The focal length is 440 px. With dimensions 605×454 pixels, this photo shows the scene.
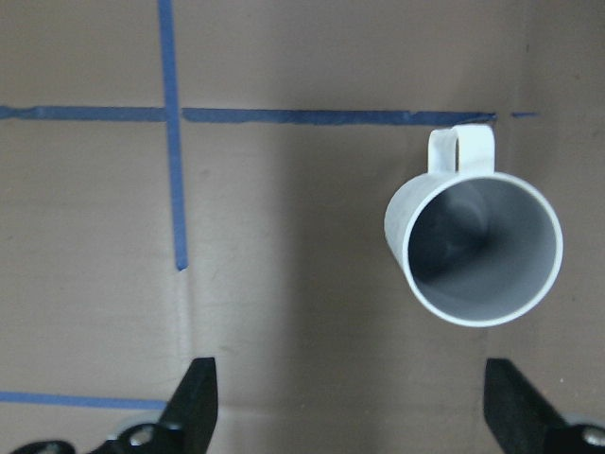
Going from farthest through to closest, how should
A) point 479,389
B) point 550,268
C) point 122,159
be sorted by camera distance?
point 479,389, point 122,159, point 550,268

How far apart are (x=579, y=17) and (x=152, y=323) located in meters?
0.382

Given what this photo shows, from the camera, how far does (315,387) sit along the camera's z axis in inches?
14.22

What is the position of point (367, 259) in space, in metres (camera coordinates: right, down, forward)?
(0.043, 0.025, 0.337)

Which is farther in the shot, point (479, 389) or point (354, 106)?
point (479, 389)

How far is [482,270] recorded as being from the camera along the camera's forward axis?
30.5 cm

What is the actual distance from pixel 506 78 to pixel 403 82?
7.1cm

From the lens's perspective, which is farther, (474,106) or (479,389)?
(479,389)

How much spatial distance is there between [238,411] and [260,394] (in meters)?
0.025

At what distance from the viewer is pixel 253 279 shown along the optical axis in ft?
1.129

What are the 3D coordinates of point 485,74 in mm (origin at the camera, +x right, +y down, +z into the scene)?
(121, -105, 305)

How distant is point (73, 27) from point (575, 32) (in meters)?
0.346

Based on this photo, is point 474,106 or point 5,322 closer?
point 474,106

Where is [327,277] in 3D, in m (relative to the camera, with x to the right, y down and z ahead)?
(0.013, 0.040, 0.341)

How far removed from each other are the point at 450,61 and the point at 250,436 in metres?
0.333

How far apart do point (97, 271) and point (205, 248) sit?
90 mm

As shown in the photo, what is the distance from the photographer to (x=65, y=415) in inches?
14.87

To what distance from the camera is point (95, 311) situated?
35.6 centimetres

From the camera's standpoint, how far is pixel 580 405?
354 millimetres

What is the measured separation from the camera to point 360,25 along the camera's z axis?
11.89 inches

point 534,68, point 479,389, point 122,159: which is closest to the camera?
point 534,68

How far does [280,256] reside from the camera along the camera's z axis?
0.339 meters

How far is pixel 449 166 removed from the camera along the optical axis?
10.94 inches
